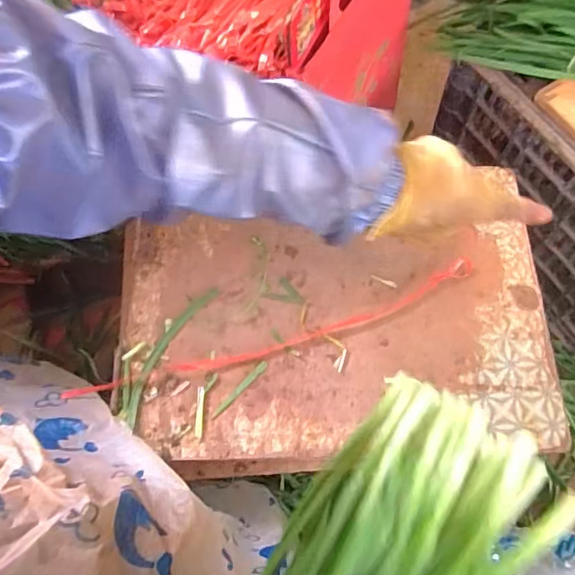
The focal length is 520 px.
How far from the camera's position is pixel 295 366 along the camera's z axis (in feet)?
1.712

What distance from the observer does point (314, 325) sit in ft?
1.756

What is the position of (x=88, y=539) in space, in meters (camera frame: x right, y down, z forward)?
(-0.114, 0.145, 0.301)

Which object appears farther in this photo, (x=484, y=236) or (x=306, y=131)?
(x=484, y=236)

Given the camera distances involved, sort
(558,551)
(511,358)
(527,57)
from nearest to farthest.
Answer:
(558,551)
(511,358)
(527,57)

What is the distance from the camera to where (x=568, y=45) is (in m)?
0.602

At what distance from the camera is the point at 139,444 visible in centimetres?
46.1

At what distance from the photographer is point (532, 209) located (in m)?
0.402

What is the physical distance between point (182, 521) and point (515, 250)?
422 mm

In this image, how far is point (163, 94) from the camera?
286 millimetres

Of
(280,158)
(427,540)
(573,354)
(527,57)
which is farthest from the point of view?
(573,354)

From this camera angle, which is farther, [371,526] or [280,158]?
[280,158]

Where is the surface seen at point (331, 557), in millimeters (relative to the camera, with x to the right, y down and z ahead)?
(21, 128, 246)

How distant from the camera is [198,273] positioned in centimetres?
56.3

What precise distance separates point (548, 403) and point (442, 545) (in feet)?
0.984

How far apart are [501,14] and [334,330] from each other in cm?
45.6

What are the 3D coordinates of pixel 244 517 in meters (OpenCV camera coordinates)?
(-0.046, 0.245, 0.556)

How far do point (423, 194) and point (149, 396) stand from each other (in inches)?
12.81

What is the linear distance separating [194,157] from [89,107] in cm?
6.1

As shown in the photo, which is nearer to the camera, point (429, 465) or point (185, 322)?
point (429, 465)

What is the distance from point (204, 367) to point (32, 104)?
1.088 ft

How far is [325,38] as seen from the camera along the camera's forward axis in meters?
0.511

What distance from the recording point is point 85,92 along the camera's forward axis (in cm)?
25.6
